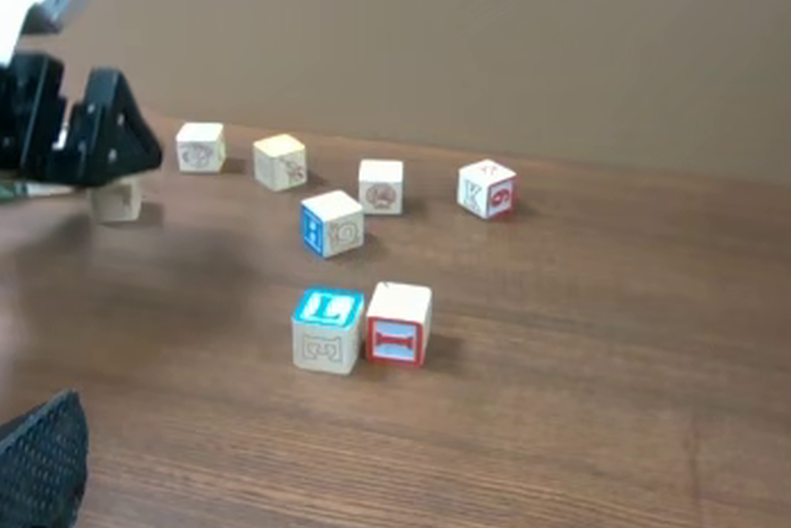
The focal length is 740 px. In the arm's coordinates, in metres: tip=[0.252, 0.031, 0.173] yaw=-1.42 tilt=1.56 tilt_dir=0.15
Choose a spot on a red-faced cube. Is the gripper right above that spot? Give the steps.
Red-faced cube: at (487, 180)
Spot straight below the gripper: below the picture
Gap right in the picture ≈ 0.038 m
Gap up in the picture ≈ 0.400 m
Picture right, in the arm's axes = (cos(yaw), sin(yaw)) = (cos(-1.42), sin(-1.42)) = (0.150, -0.989)
Picture up, in the arm's axes = (-sin(yaw), cos(yaw)) = (0.989, 0.150)
Move = gap right * picture right + gap up * picture up = 0.038 * (0.150, -0.989) + 0.400 * (0.989, 0.150) = (0.401, 0.022) m
Goal = tip + move = (0.252, 0.031) + (0.401, 0.022) = (0.653, 0.053) m
Length of the move = sqrt(0.401^2 + 0.022^2) = 0.402 m
Lined up (within 0.02 m)? 0.402 >= 0.02, so no
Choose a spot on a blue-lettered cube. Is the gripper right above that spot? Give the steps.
Blue-lettered cube: at (330, 215)
Spot straight below the gripper: below the picture
Gap right in the picture ≈ -0.064 m
Gap up in the picture ≈ 0.339 m
Picture right, in the arm's axes = (cos(yaw), sin(yaw)) = (cos(-1.42), sin(-1.42)) = (0.150, -0.989)
Picture up, in the arm's axes = (-sin(yaw), cos(yaw)) = (0.989, 0.150)
Move = gap right * picture right + gap up * picture up = -0.064 * (0.150, -0.989) + 0.339 * (0.989, 0.150) = (0.326, 0.114) m
Goal = tip + move = (0.252, 0.031) + (0.326, 0.114) = (0.578, 0.145) m
Length of the move = sqrt(0.326^2 + 0.114^2) = 0.345 m
Lined up (within 0.02 m)? 0.345 >= 0.02, so no
